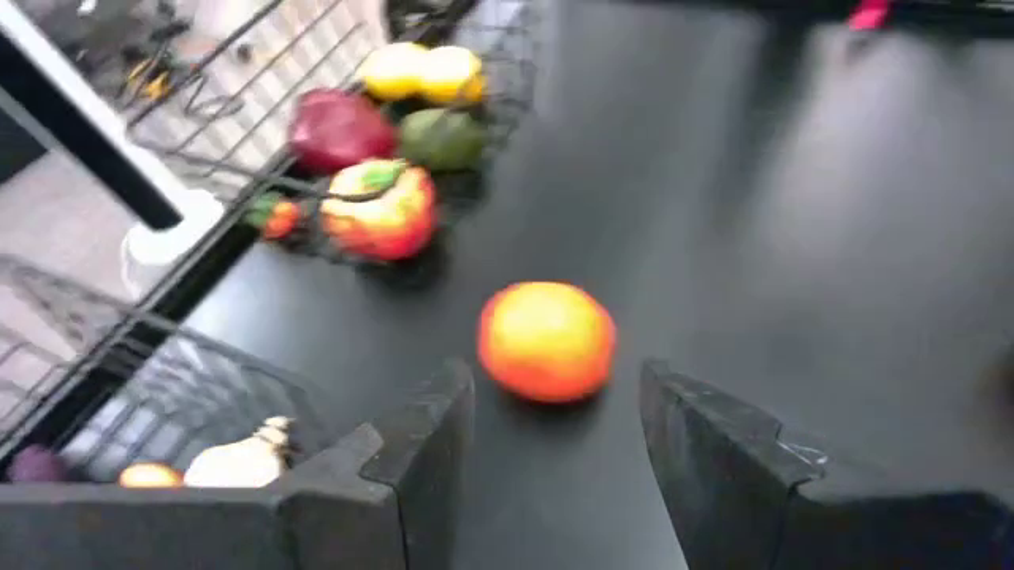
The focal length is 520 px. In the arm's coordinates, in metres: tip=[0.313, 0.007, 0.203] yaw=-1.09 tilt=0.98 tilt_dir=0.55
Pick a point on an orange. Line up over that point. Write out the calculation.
Orange: pixel (545, 339)
Going straight down, the gripper lands at: (567, 549)
Offset right in the image ≈ -0.006 m
Offset up in the image ≈ 0.092 m
Image right, in the arm's axes = (cos(yaw), sin(yaw)) = (cos(-1.09), sin(-1.09)) = (0.462, -0.887)
Image up, in the arm's axes = (-sin(yaw), cos(yaw)) = (0.887, 0.462)
Move = offset right × image right + offset up × image up = -0.006 × (0.462, -0.887) + 0.092 × (0.887, 0.462) = (0.079, 0.048) m
Goal = tip + move = (0.313, 0.007) + (0.079, 0.048) = (0.392, 0.055) m
Distance to move = √(0.079² + 0.048²) = 0.092 m
Lined up to begin with (within 0.02 m)? 0.092 ≥ 0.02, so no
